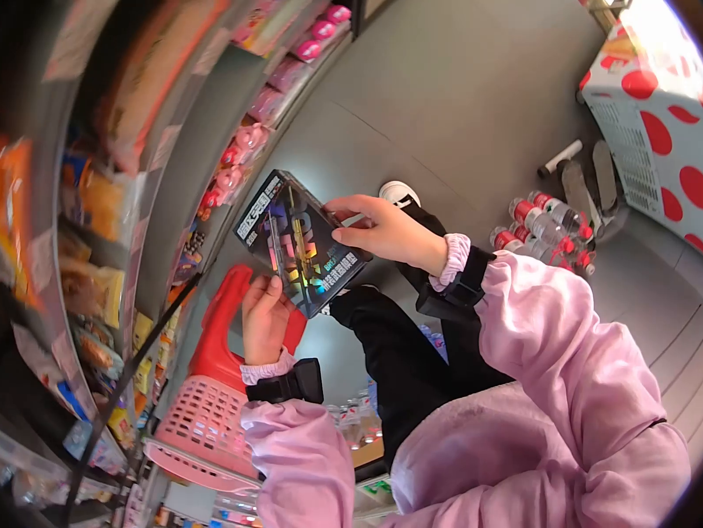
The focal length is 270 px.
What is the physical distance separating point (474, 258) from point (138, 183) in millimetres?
373

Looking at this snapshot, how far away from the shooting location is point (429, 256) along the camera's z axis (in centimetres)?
24.7

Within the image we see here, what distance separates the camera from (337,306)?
3.061 ft

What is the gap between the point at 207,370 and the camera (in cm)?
62.4

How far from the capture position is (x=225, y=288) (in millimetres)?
867

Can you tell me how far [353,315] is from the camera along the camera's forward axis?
2.798 ft

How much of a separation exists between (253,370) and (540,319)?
32.7 cm

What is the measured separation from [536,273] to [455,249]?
0.319 ft

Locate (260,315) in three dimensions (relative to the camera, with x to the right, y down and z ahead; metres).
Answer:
(-0.115, 0.066, 0.325)

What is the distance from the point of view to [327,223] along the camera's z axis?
1.013 feet

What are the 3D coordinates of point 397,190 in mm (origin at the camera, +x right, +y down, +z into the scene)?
(137, -217, 772)

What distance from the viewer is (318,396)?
32.9 cm

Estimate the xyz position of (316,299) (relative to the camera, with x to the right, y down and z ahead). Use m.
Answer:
(-0.043, 0.044, 0.332)

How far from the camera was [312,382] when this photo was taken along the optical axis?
332mm

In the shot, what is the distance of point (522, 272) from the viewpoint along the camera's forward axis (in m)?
0.221
